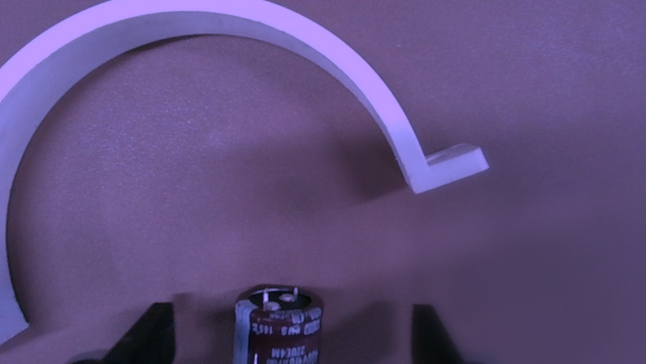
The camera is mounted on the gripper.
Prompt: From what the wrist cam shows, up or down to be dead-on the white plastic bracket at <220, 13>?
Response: Up

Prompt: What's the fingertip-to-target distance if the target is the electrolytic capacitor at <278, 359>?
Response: Around 3.7 cm

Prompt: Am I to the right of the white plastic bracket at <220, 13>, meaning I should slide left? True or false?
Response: True

